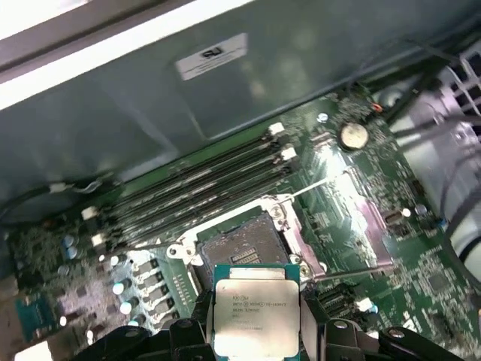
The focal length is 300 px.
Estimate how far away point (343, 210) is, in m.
0.225
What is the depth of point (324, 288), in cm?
21.8
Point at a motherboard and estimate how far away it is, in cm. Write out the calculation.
Position in the image: (313, 188)
Edges: (44, 220), (442, 225)
Span in the image = sqrt((442 - 44)^2 + (225 - 220)^2) = 398 px
Actual span: about 30.4 cm
Distance = focal length * actual span / span in the image = 300 * 30.4 / 398 = 22.9 cm
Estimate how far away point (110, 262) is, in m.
0.221
